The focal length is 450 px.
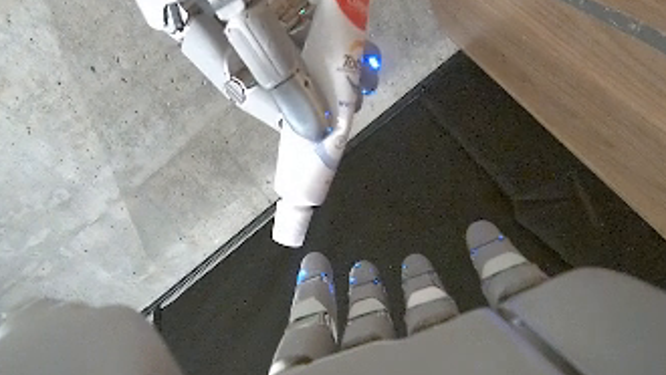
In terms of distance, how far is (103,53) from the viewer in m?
0.83

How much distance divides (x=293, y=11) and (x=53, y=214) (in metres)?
0.94

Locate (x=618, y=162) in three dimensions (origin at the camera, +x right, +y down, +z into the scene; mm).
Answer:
(313, -22, 540)

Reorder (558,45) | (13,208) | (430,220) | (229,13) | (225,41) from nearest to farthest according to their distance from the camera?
(229,13), (225,41), (558,45), (430,220), (13,208)

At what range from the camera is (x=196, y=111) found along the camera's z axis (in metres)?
0.93

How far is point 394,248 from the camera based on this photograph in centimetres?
75.3

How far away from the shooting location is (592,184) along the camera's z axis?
2.077ft

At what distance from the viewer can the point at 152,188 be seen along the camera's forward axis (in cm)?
99.3

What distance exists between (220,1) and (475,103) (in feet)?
2.39

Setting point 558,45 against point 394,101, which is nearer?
point 558,45

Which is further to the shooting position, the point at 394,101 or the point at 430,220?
the point at 394,101

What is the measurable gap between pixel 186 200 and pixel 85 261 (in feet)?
0.99

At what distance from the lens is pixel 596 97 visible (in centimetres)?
51.0

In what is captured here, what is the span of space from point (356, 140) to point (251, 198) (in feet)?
0.92

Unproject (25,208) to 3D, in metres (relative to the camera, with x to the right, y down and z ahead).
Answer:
(-0.693, 0.043, 0.942)

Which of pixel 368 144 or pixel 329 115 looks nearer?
pixel 329 115

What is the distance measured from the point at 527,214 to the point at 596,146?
123mm

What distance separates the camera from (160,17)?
0.23 meters

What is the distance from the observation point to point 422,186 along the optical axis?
809mm

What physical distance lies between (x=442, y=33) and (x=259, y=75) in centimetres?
86.0

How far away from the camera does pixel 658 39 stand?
36.9cm

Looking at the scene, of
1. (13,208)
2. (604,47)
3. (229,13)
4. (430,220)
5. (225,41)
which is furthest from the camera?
(13,208)

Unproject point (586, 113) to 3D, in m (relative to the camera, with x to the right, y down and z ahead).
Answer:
(0.283, -0.073, 0.553)
